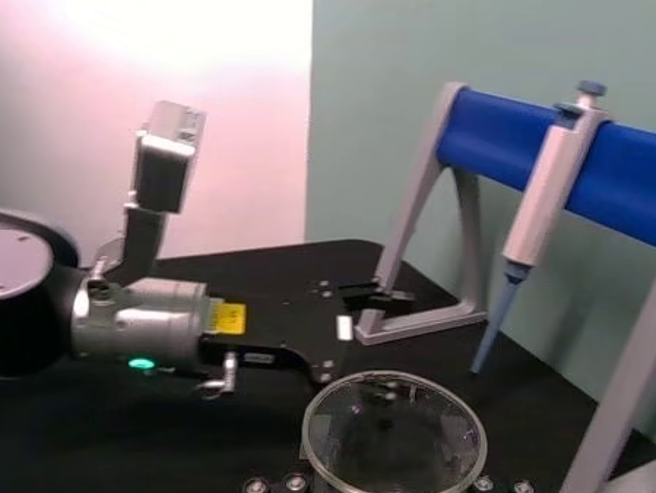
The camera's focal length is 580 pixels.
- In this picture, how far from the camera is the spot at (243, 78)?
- 101.6 cm
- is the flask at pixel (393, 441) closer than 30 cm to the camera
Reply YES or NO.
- YES
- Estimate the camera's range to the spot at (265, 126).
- 106.6 cm
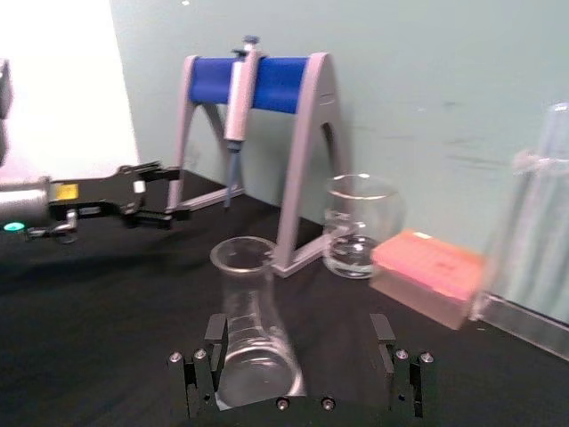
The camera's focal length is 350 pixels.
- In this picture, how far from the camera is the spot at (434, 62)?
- 40.0 cm
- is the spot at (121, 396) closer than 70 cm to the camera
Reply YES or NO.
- YES
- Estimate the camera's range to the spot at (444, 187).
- 43.7 cm
